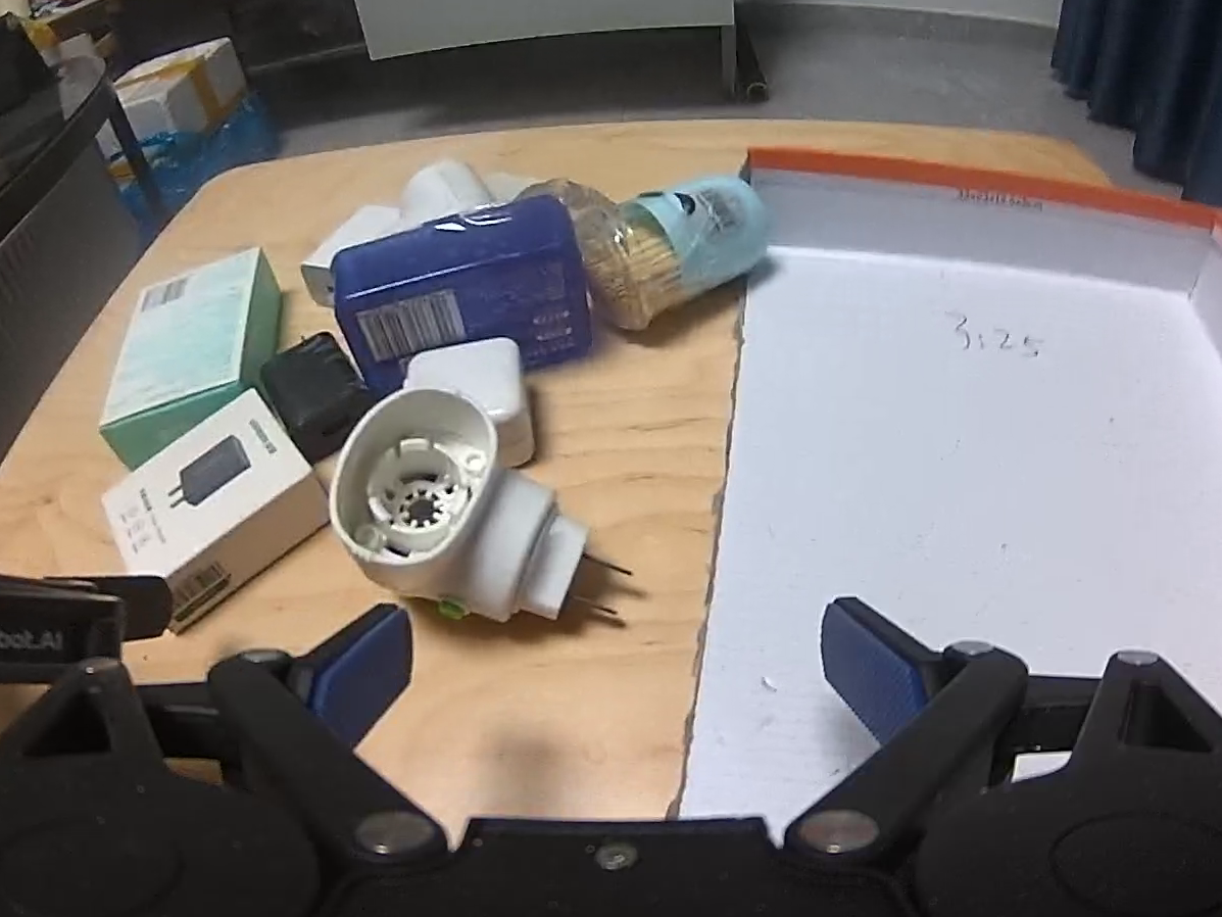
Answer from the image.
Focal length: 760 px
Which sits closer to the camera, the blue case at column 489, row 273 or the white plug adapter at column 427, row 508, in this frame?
the white plug adapter
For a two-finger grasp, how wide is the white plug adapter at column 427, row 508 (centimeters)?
6.8 cm
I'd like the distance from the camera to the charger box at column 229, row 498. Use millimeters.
226 mm
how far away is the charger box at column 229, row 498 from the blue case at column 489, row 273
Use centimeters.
11.7 cm
